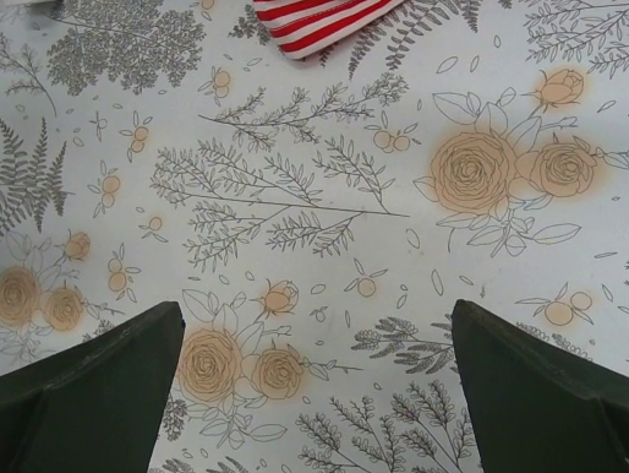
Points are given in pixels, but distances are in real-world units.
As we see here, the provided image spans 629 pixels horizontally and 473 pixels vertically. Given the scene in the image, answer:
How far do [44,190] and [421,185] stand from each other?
0.794 ft

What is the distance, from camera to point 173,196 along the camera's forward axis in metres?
0.285

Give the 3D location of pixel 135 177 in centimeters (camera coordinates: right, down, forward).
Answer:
(-10.9, -3.6, 29.5)

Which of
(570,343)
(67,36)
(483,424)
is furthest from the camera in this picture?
(67,36)

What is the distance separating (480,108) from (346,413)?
165 millimetres

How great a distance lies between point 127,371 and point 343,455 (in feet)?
0.522

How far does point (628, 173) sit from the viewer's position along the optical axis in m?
0.214

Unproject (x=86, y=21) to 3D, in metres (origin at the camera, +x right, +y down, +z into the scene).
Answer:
(-0.153, -0.144, 0.327)

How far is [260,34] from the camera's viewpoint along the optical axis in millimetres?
283

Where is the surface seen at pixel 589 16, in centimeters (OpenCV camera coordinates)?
(13.2, -10.5, 23.0)

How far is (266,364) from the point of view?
25.2 cm

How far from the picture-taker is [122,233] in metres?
0.292

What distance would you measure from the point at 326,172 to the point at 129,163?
12.7 cm

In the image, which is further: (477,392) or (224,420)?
(224,420)

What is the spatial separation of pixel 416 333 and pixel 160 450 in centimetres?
15.6

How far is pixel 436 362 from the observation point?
0.227m

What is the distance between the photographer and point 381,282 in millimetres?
240

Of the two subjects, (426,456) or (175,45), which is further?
(175,45)

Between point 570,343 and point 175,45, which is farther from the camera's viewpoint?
point 175,45

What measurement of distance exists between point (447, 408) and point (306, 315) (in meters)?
0.082

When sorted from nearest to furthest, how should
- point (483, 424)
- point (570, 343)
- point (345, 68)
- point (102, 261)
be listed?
point (483, 424) → point (570, 343) → point (345, 68) → point (102, 261)

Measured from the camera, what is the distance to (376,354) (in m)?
0.236

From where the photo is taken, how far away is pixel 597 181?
0.217 meters
